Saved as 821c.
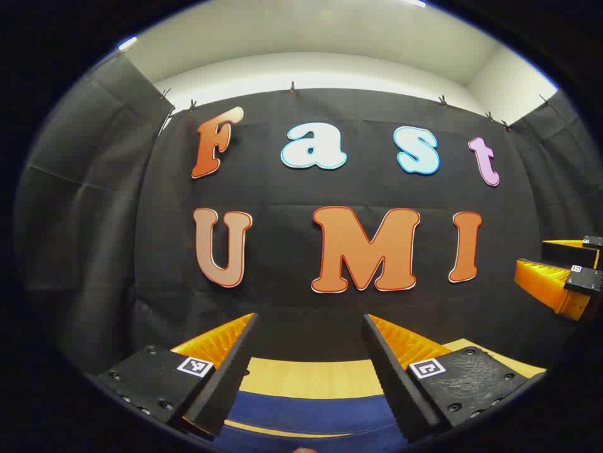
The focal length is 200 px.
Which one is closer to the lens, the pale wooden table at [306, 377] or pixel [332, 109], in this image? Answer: the pale wooden table at [306, 377]
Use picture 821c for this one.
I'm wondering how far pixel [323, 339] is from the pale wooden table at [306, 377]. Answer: 19.9 cm
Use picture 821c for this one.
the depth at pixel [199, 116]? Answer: 79.4 cm
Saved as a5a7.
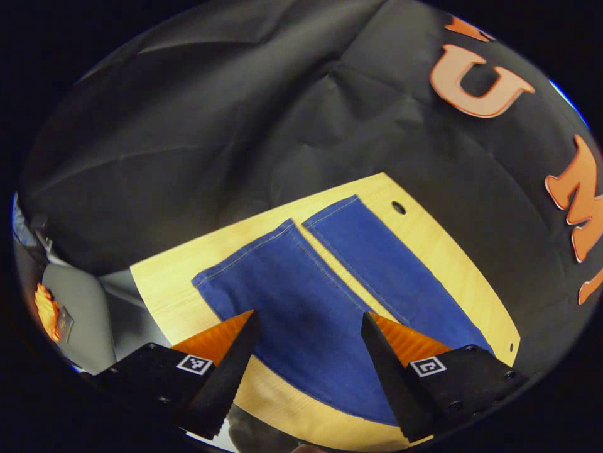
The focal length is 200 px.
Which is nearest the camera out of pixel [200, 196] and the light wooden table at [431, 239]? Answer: the light wooden table at [431, 239]
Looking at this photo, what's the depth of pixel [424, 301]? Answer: 33.4 cm
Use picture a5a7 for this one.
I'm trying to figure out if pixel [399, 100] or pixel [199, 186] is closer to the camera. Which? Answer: pixel [399, 100]
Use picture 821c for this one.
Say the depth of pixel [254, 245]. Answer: 71.0 cm
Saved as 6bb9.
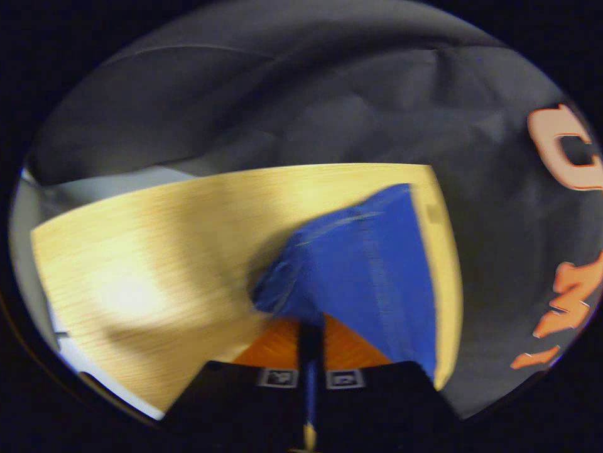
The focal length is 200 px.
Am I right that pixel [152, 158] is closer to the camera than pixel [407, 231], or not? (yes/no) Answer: no
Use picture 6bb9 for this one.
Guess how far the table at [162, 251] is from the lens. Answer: 10.7 cm
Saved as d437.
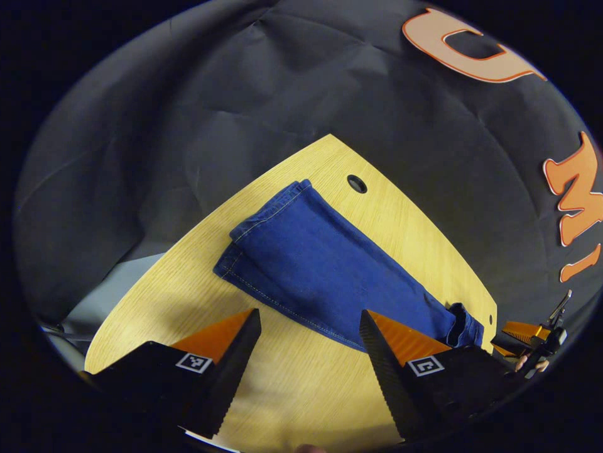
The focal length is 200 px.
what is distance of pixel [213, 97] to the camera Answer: 31.4 cm
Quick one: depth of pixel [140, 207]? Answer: 48.1 cm
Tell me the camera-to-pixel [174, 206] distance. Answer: 52.7 cm
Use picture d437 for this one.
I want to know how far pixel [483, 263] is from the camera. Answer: 40.0 cm
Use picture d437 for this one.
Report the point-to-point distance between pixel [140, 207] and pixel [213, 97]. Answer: 43.0 cm
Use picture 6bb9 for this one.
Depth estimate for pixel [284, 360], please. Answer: 7.4 cm
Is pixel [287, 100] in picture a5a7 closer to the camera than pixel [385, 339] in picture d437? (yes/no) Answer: no
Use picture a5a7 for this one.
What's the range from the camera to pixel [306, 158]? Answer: 76.4 cm
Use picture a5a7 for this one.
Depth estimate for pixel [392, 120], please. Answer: 56.0 cm
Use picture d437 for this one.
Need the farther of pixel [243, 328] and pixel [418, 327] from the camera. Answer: pixel [418, 327]
